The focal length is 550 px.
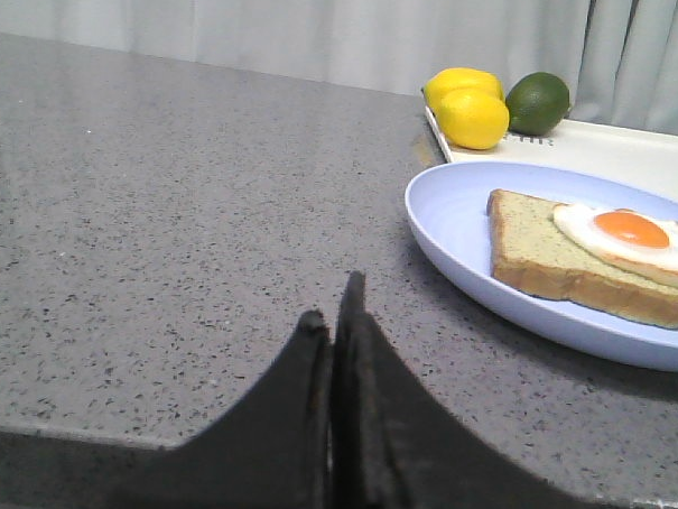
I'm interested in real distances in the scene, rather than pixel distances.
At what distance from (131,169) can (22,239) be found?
115 millimetres

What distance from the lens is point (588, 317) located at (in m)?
0.292

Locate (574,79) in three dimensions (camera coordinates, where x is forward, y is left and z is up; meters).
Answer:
(0.733, -0.317, 0.237)

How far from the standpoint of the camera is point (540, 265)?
11.42 inches

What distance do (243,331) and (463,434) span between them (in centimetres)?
18.1

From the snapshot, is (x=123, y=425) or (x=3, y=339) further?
(x=3, y=339)

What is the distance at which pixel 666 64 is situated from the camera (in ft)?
2.389

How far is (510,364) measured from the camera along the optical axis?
0.252 m

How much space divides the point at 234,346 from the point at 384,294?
3.48 inches

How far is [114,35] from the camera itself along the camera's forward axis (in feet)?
2.420

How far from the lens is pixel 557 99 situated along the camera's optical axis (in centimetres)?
59.7

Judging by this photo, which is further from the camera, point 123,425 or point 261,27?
point 261,27

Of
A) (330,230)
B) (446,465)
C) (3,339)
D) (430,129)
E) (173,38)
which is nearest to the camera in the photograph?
(446,465)

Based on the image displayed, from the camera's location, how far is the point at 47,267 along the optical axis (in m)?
0.269

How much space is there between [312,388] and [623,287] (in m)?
0.250

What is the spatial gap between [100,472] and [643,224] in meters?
0.301

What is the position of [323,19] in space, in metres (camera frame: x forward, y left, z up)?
(0.718, 0.021, 0.312)

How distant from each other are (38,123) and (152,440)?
356 millimetres

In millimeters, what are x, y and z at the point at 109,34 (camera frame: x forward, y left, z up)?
(737, 311, 298)

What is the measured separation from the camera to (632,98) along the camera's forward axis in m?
0.750

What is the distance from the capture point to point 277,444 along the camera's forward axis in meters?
0.069

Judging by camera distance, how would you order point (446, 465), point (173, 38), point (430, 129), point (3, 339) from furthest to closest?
point (173, 38)
point (430, 129)
point (3, 339)
point (446, 465)

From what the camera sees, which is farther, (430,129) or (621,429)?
(430,129)
